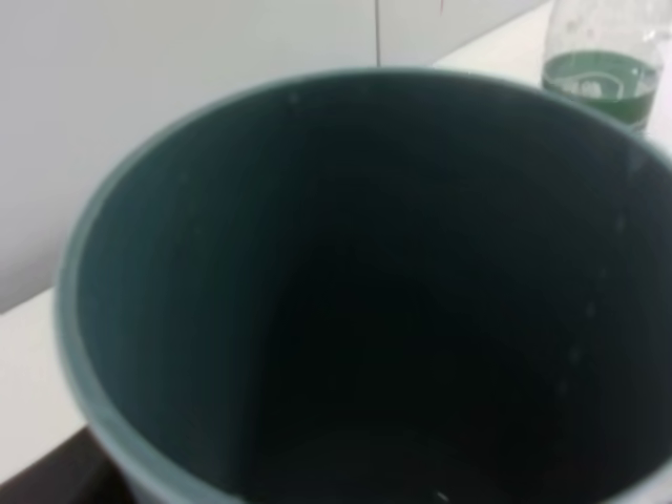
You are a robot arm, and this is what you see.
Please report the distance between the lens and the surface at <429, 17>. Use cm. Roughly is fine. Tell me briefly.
The camera is separated from the surface at <429, 17> by 54 cm.

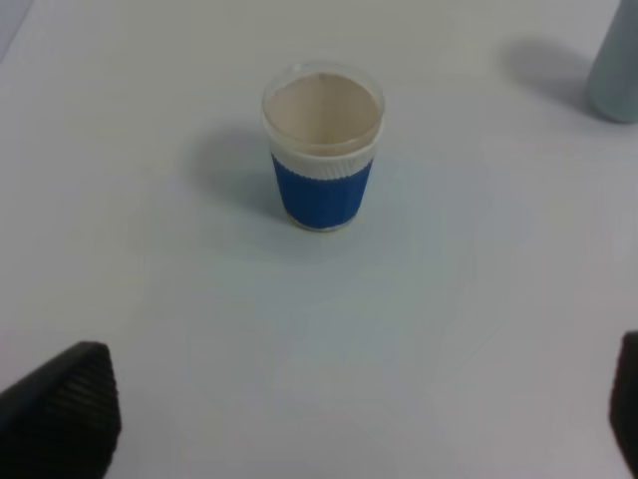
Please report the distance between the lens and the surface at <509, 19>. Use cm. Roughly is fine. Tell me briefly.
The camera is separated from the surface at <509, 19> by 58 cm.

